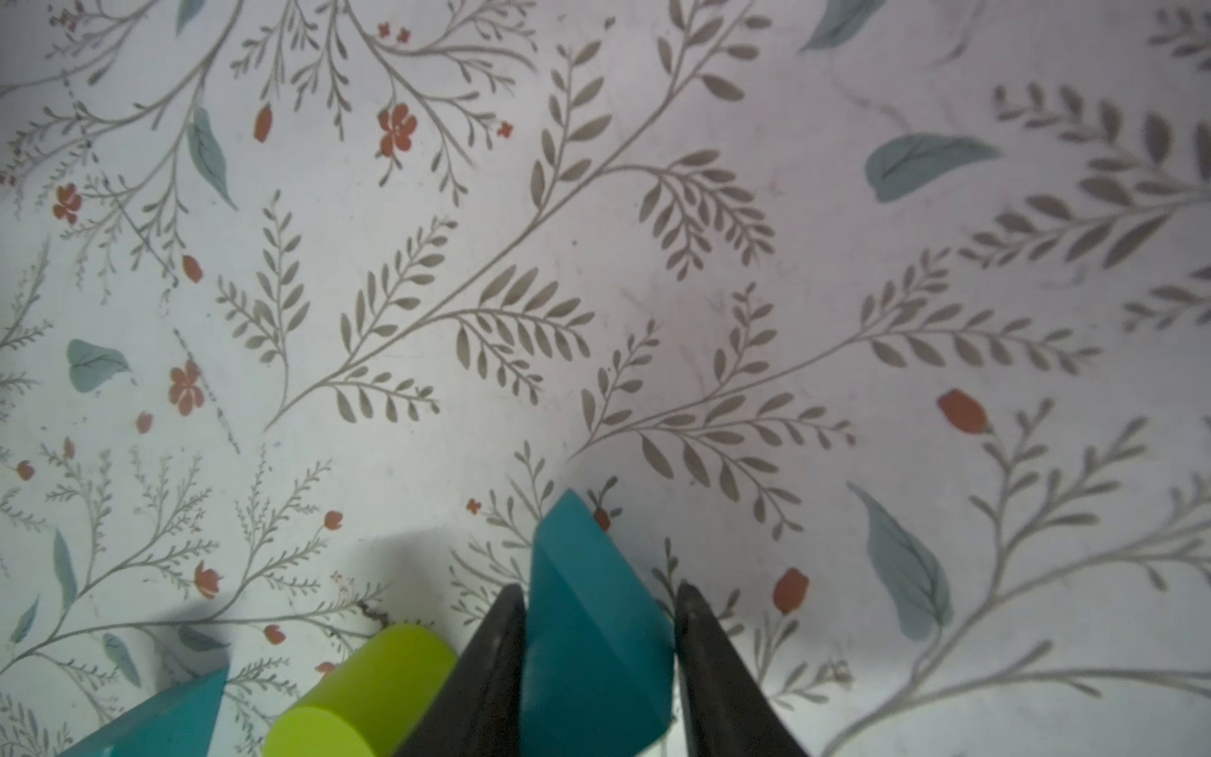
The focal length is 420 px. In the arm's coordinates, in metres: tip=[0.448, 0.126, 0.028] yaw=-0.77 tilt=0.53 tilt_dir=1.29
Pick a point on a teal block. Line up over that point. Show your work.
Teal block: pixel (166, 727)
Where the gripper would land: (615, 587)
Offset right in the image ~ -0.140 m
Offset up in the image ~ -0.052 m
Image right, in the arm's axes = (cos(yaw), sin(yaw)) = (cos(-0.77), sin(-0.77)) = (0.718, -0.696)
Image up, in the arm's axes = (-sin(yaw), cos(yaw)) = (0.696, 0.718)
Move = offset right * image right + offset up * image up = -0.140 * (0.718, -0.696) + (-0.052) * (0.696, 0.718) = (-0.137, 0.060) m
Target = tip + move = (0.448, 0.126) + (-0.137, 0.060) = (0.311, 0.186) m
Length of the move = sqrt((-0.137)**2 + 0.060**2) = 0.150 m
Already lined up (within 0.02 m)? 0.150 >= 0.02, so no
